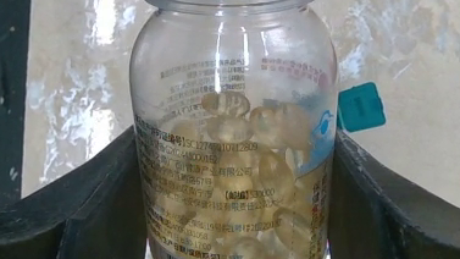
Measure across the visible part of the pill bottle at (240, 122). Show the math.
True size ≈ 4.8 cm
Opposite edges: (134, 122), (336, 122)
Size in pixels = 336 − 134 = 202 px
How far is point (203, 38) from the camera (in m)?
0.097
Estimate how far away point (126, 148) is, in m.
0.120
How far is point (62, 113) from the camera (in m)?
0.344
